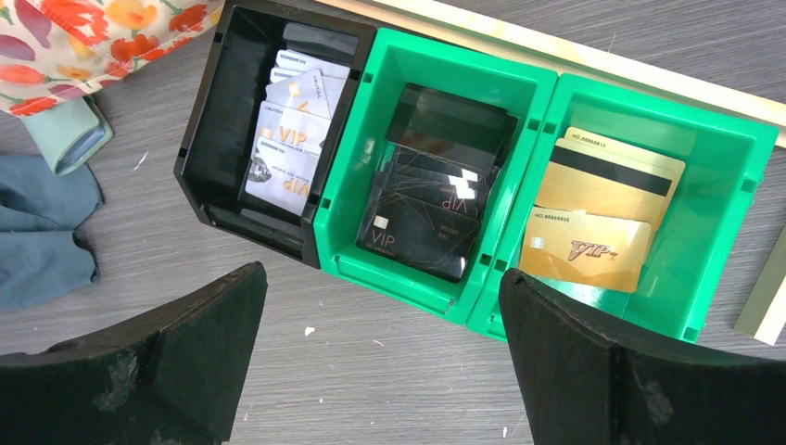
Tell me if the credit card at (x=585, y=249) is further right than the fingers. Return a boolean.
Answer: true
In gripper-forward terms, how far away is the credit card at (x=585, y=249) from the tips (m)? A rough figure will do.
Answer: 0.10
